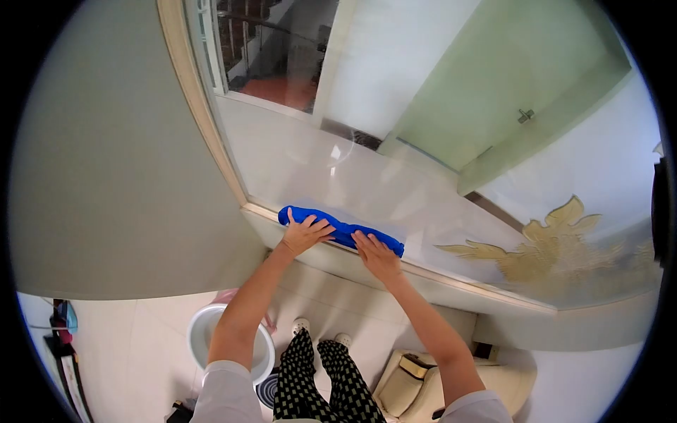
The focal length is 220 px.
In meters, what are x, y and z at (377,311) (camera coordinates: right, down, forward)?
(0.249, 0.650, 1.314)

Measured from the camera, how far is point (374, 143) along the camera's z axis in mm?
1510

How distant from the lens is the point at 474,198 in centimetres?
159.7

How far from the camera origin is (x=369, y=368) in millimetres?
1182

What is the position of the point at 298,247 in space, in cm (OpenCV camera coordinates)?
(-9.5, 8.0, 49.3)

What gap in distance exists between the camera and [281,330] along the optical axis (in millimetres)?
1163

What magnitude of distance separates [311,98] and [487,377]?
1981 millimetres

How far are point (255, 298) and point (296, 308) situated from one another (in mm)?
1009

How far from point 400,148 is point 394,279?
130.3cm

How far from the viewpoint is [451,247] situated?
1.305 feet

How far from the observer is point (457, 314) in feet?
4.68

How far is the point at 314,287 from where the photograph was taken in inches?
51.13

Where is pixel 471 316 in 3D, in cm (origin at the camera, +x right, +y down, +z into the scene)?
(112.4, 88.1, 144.2)

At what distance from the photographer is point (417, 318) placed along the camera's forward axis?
37.7 centimetres

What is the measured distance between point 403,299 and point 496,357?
1.82 metres

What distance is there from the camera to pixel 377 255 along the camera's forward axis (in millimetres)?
451
